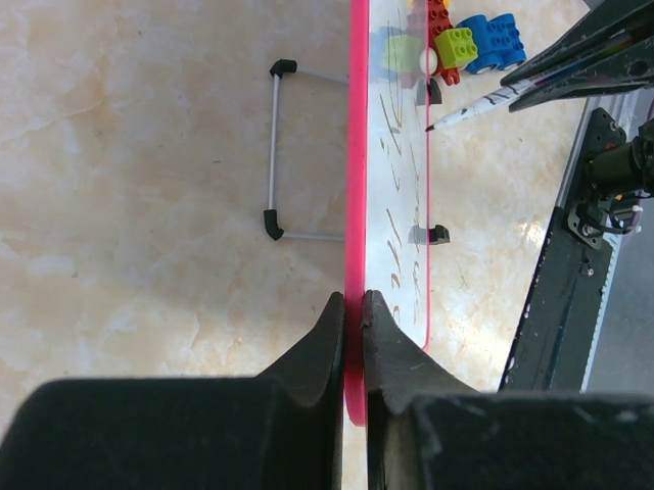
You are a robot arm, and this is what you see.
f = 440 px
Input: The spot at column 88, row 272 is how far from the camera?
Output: 31cm
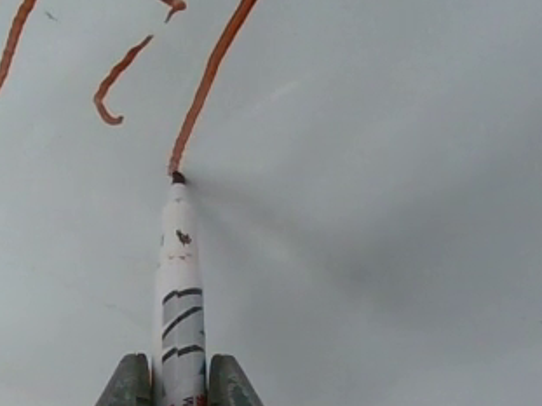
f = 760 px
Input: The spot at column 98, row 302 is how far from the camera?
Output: 22cm
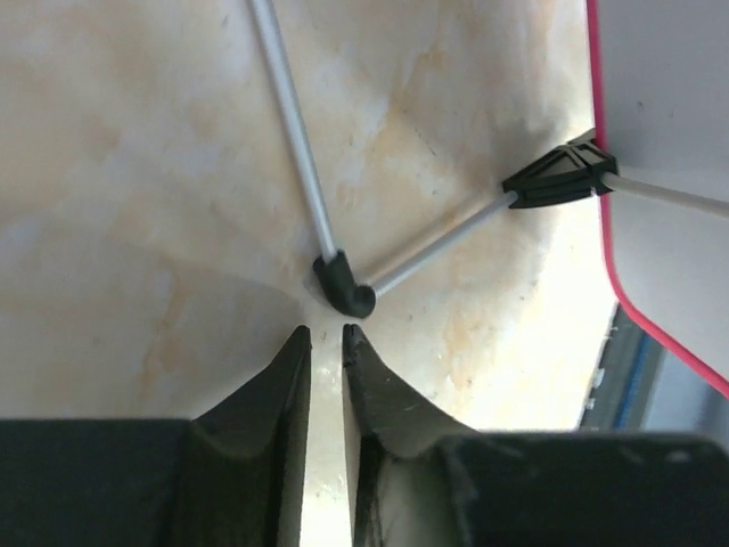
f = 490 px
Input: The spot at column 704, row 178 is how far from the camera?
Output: 16cm
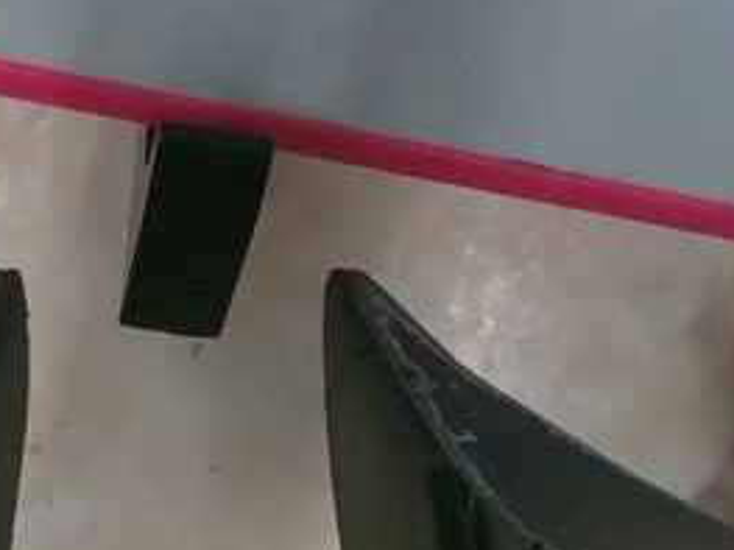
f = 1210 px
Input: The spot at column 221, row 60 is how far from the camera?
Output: 13cm
